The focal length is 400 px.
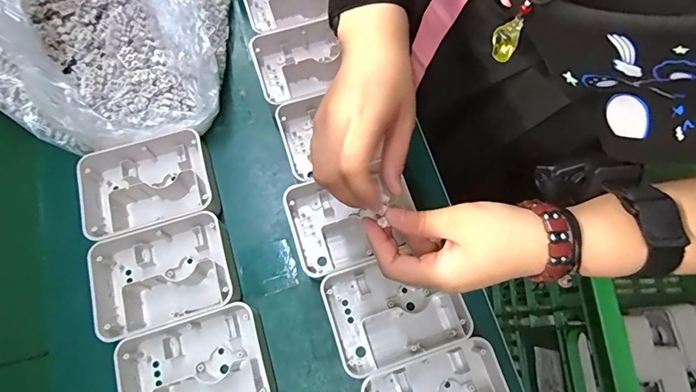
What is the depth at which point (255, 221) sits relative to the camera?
452 mm

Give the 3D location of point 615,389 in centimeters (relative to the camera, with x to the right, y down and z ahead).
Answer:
(22.9, 16.5, 34.6)

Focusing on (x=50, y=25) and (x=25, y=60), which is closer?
(x=25, y=60)

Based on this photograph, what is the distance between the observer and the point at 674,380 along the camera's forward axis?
594 mm

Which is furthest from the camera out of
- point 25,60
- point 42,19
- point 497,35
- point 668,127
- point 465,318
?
point 42,19

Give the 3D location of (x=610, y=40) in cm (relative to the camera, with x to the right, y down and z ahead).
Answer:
(12.4, -7.3, 19.0)

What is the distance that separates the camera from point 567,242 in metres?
0.237

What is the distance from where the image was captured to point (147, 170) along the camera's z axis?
1.517 ft

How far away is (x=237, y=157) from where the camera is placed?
47.9 cm

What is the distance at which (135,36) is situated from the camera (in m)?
0.482

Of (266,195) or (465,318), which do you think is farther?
(266,195)

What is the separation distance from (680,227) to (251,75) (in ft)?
1.477

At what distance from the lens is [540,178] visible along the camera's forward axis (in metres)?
0.308

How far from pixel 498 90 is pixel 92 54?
0.472 meters

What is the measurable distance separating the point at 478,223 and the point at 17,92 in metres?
0.516

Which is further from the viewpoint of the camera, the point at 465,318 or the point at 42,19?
the point at 42,19

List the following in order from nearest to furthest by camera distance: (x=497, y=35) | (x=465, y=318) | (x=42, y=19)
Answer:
1. (x=497, y=35)
2. (x=465, y=318)
3. (x=42, y=19)

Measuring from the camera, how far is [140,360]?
0.395 m

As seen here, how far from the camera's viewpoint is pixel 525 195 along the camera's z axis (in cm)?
38.6

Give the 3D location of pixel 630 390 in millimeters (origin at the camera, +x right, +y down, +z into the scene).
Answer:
(236, 162, 339)

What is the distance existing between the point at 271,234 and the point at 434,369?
8.63 inches

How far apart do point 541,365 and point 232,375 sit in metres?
0.358

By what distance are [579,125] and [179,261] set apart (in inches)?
15.75
